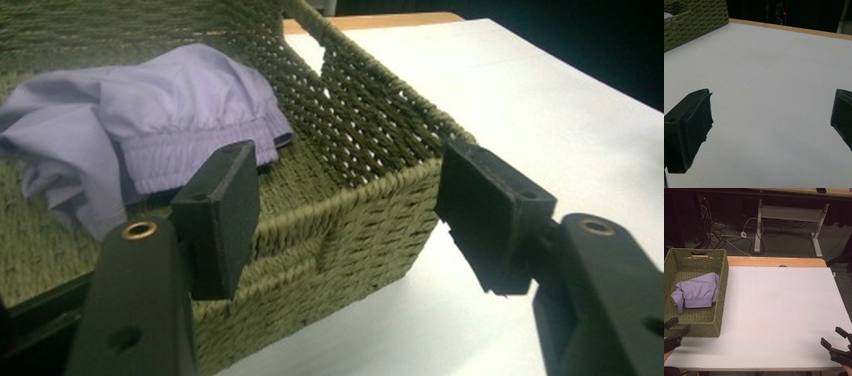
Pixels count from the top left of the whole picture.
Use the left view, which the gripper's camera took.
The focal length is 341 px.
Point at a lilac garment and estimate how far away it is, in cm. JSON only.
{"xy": [155, 118], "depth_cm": 22.1}
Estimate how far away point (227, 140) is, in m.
0.26
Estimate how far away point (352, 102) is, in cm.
23.9
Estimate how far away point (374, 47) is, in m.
0.51
